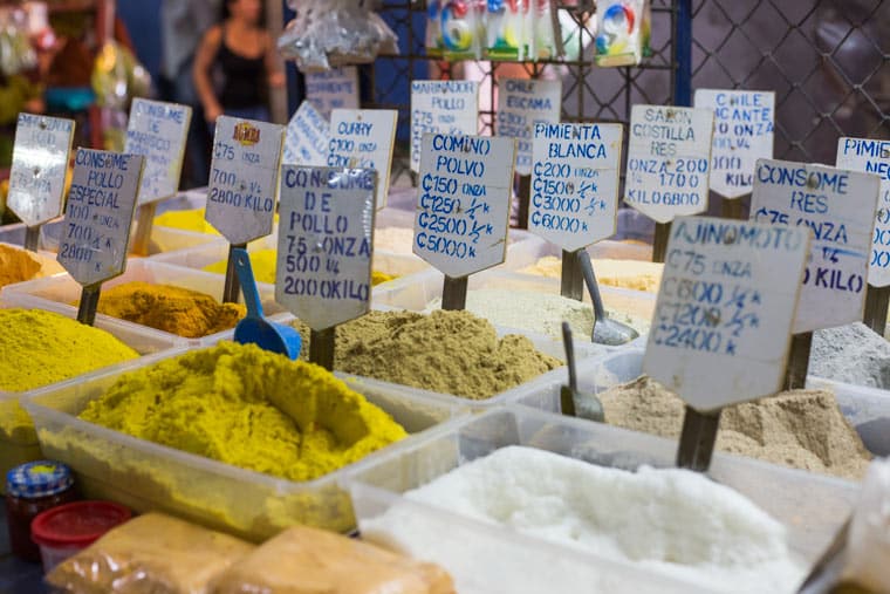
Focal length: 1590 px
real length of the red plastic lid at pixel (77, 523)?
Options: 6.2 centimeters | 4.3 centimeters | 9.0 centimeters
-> 9.0 centimeters
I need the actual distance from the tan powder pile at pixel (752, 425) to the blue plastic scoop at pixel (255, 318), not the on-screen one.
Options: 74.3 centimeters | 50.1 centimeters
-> 50.1 centimeters
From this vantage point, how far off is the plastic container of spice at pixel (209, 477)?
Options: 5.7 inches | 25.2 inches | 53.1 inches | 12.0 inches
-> 53.1 inches
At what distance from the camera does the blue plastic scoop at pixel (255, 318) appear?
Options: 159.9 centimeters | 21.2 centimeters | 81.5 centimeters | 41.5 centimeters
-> 159.9 centimeters
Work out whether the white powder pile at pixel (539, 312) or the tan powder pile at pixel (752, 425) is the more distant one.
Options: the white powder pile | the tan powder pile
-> the white powder pile
